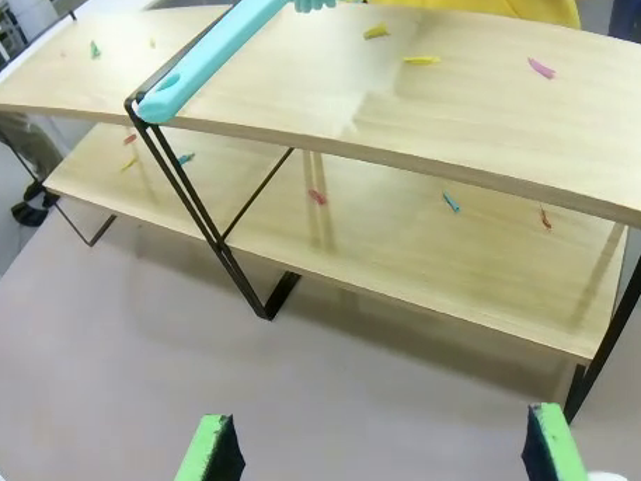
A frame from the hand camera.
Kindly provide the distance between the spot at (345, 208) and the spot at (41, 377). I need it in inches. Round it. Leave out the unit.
22
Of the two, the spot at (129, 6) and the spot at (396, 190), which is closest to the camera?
spot at (396, 190)
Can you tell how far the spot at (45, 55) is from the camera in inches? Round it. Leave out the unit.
24
